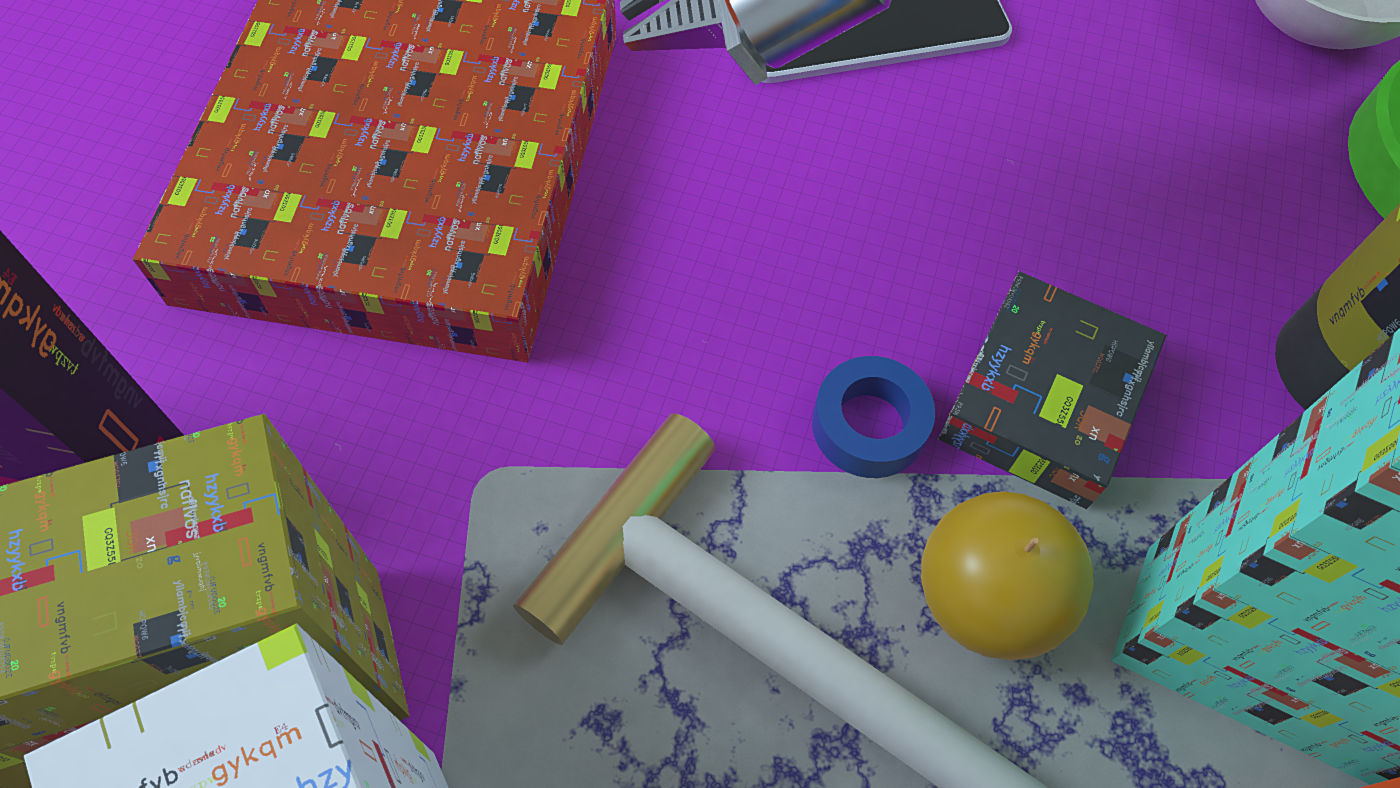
Is the box at pixel (1054, 390) less than 100 cm out from the lens?
A) Yes
B) No
A

whether the hammer at pixel (743, 614) is farther from the viewer than the spot at pixel (282, 643)
A) Yes
B) No
A

What's the depth of the spot at pixel (862, 749) in this frame?
A) 45.9 cm
B) 22.4 cm
C) 65.7 cm
D) 32.0 cm
A

what depth is the spot at pixel (1022, 291) at
A) 34.0 cm
B) 53.0 cm
B

Give the depth of the spot at pixel (1159, 550) relative to the camera.
A) 281.4 cm
B) 48.3 cm
C) 86.9 cm
D) 156.3 cm
B

